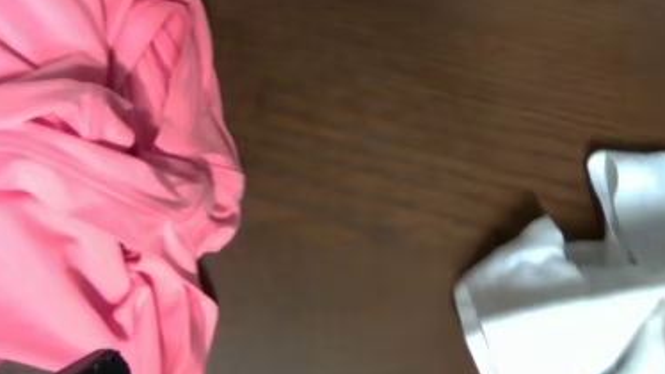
### depth check: the point at [160, 195] vs the point at [475, 81], which is farther
It's the point at [475, 81].

### How far is the point at [509, 250] from the point at [160, 195]? No need to be exact.
Roughly 19 cm in a straight line.

### Range to the point at [594, 312]? No need to be exact.
It's roughly 31 cm from the lens.

### What's the z-distance of the point at [630, 100] from the camera? No need to be exact.
The depth is 37 cm.

### For this image, determine the depth of the point at [285, 358]. No need to be exact.
The depth is 31 cm.

### What distance is the point at [509, 250] from the camera at? No need to be exact.
33 cm or so.

